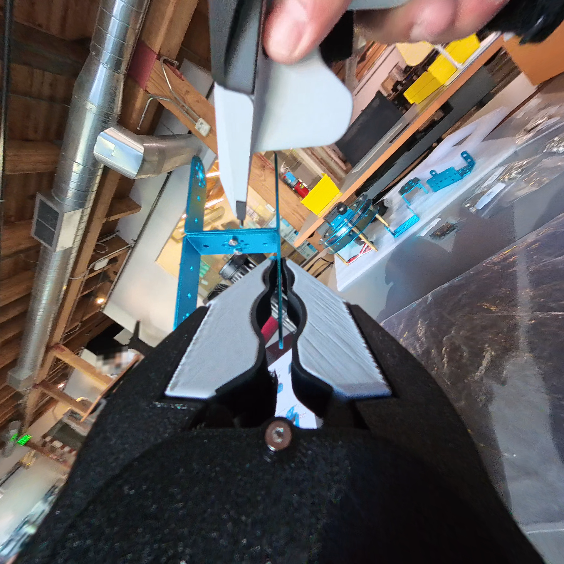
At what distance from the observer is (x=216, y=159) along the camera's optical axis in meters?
4.115

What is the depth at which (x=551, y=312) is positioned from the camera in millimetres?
148

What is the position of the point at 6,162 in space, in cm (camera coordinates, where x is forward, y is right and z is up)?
(224.6, -261.4, 113.1)

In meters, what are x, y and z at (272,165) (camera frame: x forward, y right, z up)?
(2.622, -0.109, 1.294)

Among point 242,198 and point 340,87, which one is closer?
point 340,87

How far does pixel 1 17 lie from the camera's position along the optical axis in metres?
1.718

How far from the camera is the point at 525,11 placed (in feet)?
0.322

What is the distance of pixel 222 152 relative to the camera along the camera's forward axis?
11.4 centimetres

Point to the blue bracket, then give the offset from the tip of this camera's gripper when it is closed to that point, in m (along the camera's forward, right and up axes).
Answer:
[232,244], offset (-0.007, -0.031, 0.009)

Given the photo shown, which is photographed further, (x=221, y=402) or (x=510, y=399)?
(x=510, y=399)

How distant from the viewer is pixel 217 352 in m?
0.075

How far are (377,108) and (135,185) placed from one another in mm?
4709

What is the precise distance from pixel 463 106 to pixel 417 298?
1.203 meters

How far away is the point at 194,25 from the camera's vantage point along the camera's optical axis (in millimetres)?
3195

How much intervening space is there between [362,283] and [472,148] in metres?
0.282

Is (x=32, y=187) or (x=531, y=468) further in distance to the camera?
(x=32, y=187)

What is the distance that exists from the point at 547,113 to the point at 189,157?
4117 mm

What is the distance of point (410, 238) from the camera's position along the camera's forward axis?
35.2 cm
